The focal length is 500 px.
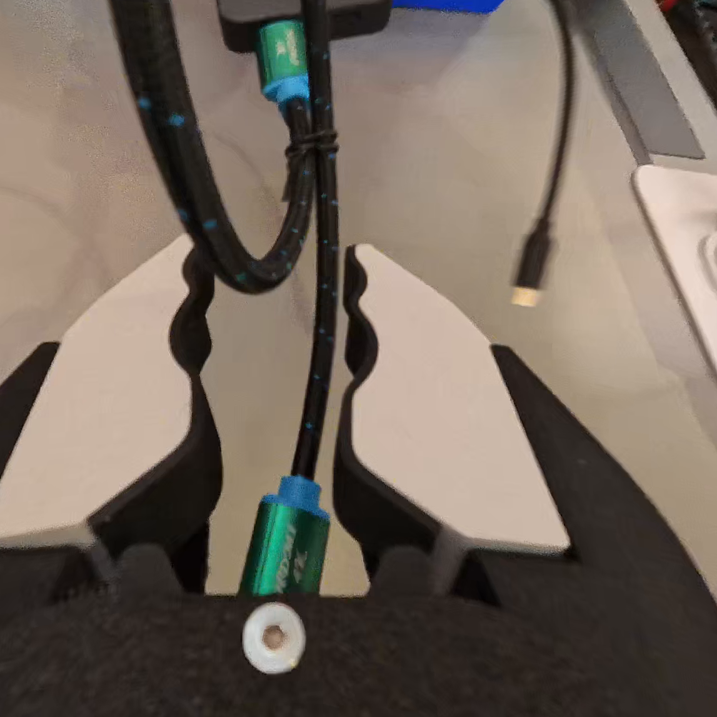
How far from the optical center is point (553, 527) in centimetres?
7.2

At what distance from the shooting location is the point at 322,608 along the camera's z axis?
56 mm

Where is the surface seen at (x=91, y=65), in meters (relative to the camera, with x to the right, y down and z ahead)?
(-0.169, -0.186, 0.274)

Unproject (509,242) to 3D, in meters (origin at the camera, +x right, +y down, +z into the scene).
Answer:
(0.111, -0.093, 0.401)

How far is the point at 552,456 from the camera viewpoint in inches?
3.15

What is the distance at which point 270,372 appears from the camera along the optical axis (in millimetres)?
281

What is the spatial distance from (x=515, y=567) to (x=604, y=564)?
0.011 meters

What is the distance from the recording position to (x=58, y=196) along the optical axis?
0.246m

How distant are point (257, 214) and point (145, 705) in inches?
11.31

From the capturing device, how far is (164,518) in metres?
0.068

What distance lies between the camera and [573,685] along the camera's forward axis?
55 mm

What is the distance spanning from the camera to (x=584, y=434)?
3.32 inches

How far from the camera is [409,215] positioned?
363 millimetres

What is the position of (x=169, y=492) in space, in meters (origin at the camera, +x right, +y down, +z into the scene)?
(-0.026, 0.018, 0.068)
